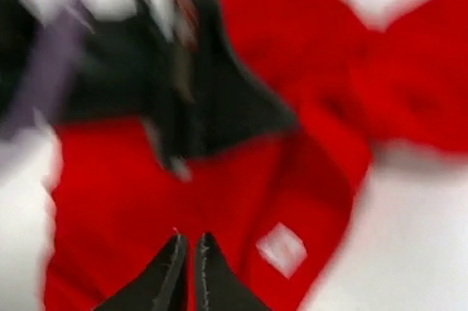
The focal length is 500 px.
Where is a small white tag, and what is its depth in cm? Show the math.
Position in the image: (280, 247)
Edge pixels: (267, 234), (298, 265)
Span in the image = sqrt((298 - 267)^2 + (265 - 234)^2) = 44 px
Actual span: about 3.2 cm
Depth = focal length * actual span / span in the image = 500 * 3.2 / 44 = 36.4 cm
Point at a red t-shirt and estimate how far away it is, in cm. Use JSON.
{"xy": [463, 68], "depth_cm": 37.6}
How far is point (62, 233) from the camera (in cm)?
45.4
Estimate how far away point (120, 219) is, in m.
0.422
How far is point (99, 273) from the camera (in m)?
0.418
